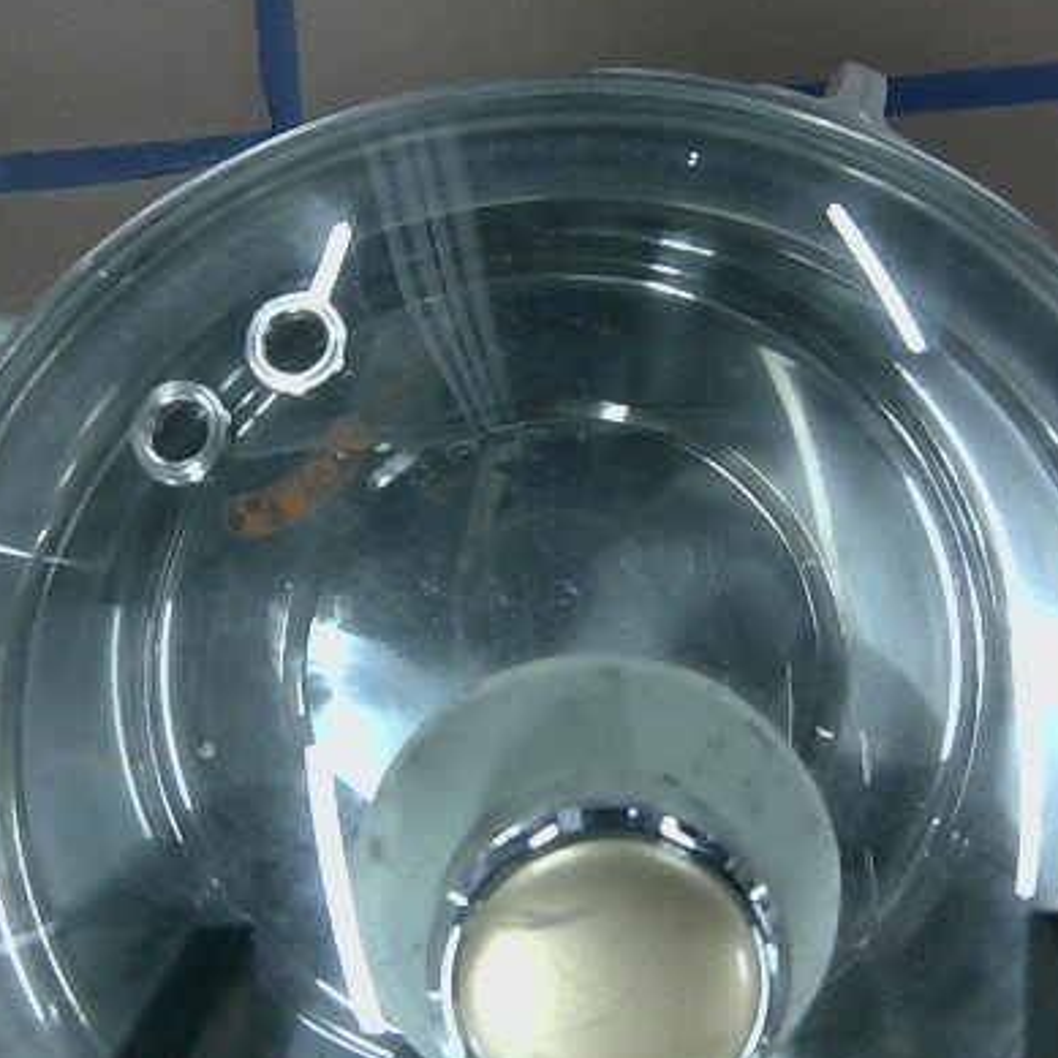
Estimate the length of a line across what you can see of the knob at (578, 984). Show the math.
Physical span ≈ 3.8 cm
Edge pixels: (455, 984), (771, 984)
Span in pixels = 771 - 455 = 316 px
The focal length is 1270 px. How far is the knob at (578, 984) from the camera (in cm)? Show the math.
Depth = focal length · physical span / span in pixels = 1270 · 3.8 / 316 = 15.3 cm
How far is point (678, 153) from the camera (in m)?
0.209
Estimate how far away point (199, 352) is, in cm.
21.7
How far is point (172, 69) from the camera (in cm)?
33.1
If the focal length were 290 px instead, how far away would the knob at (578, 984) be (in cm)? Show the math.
Depth = focal length · physical span / span in pixels = 290 · 3.8 / 316 = 3.5 cm
